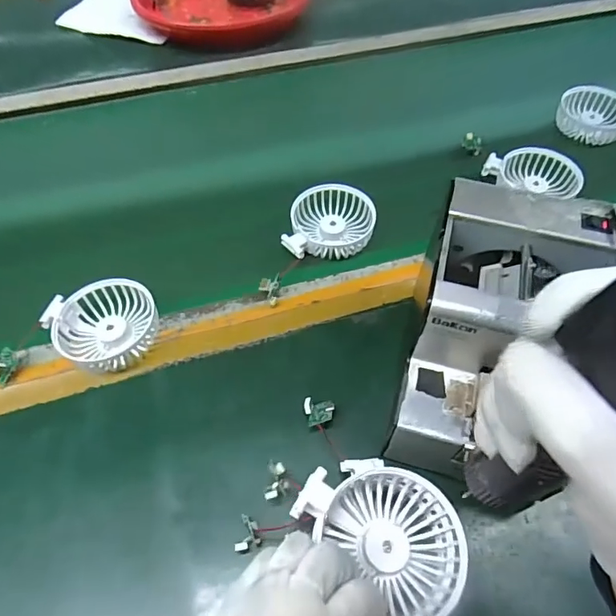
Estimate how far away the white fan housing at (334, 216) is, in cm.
51.8
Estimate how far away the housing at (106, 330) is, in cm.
45.1
